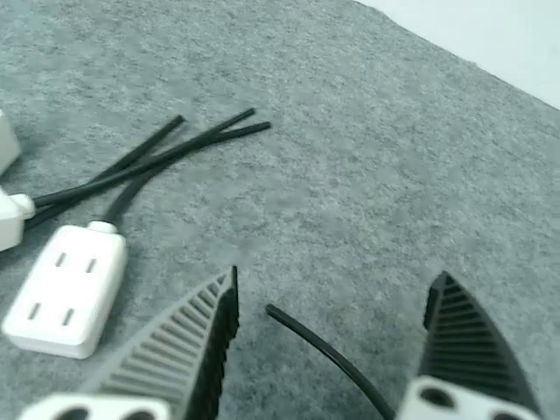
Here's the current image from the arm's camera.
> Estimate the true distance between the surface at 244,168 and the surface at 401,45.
17 cm
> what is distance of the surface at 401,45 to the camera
Estimated at 29 cm.
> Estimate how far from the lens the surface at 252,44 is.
Roughly 25 cm.
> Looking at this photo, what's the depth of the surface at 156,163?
The surface at 156,163 sits about 18 cm away.
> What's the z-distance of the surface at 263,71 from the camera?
Depth: 24 cm.
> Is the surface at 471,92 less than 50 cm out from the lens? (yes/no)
yes
